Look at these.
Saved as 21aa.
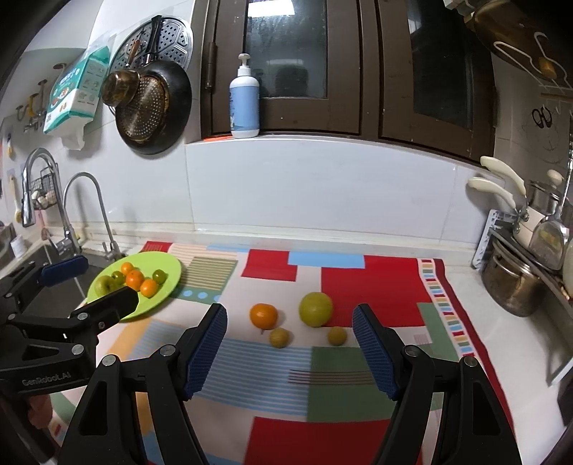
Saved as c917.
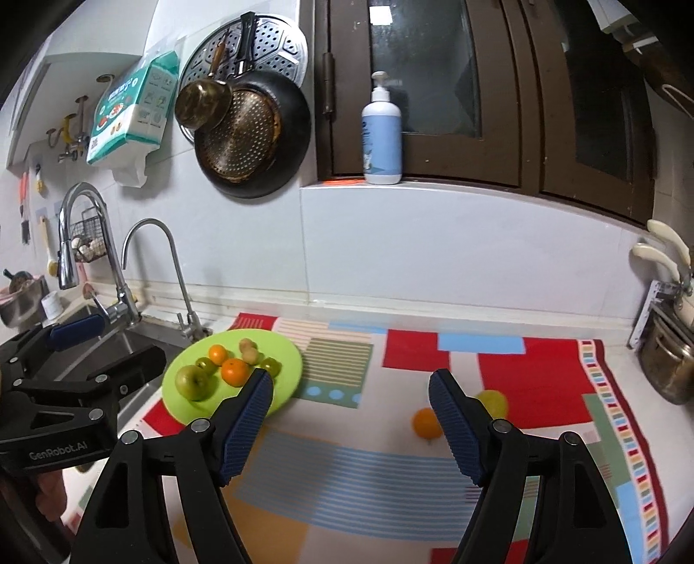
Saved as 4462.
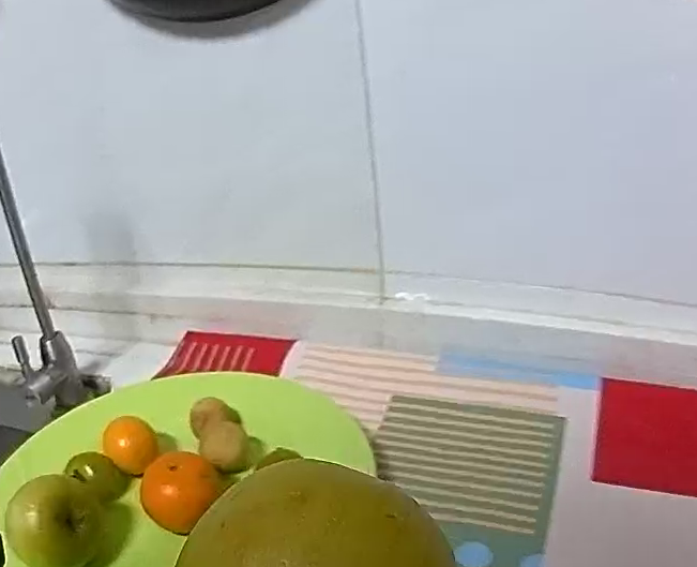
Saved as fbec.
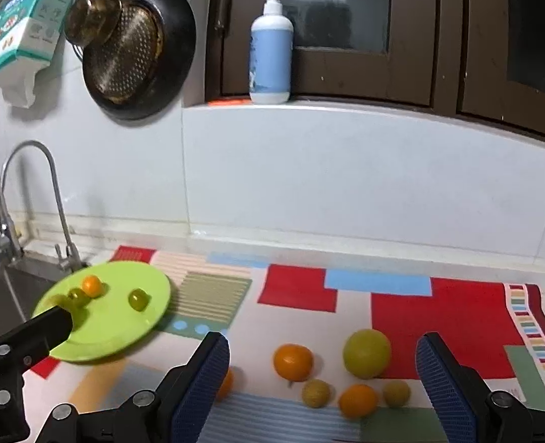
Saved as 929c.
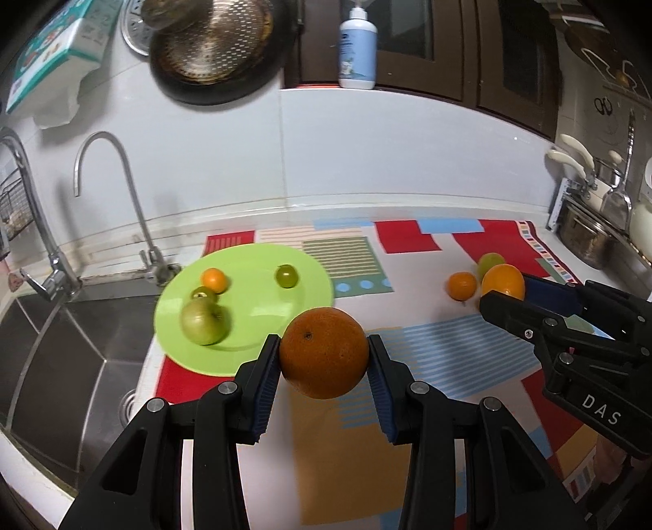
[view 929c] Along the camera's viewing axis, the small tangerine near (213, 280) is twenty-nine centimetres out.
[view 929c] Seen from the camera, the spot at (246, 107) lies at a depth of thirty centimetres.
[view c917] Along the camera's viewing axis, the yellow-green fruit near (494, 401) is twenty-five centimetres out.
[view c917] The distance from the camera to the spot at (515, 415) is twenty-eight centimetres.
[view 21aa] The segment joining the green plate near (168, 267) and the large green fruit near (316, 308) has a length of thirty-one centimetres.
